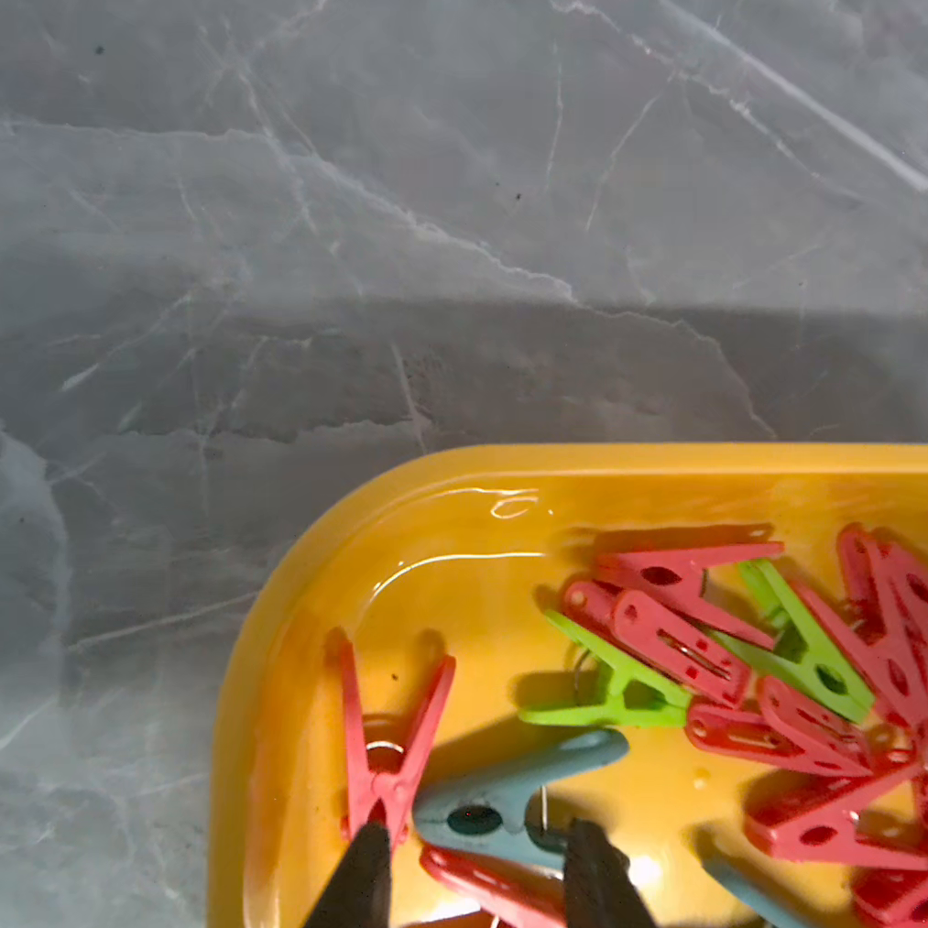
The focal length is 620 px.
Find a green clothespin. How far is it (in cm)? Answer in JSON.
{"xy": [806, 660], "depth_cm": 17.8}
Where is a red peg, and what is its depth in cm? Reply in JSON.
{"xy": [904, 904], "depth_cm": 17.9}
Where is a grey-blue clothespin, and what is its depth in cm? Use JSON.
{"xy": [471, 813], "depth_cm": 16.2}
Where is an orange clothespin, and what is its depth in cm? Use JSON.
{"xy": [379, 790], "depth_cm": 15.5}
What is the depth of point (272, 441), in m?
0.169
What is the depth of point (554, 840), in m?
0.165
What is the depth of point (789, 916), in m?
0.173
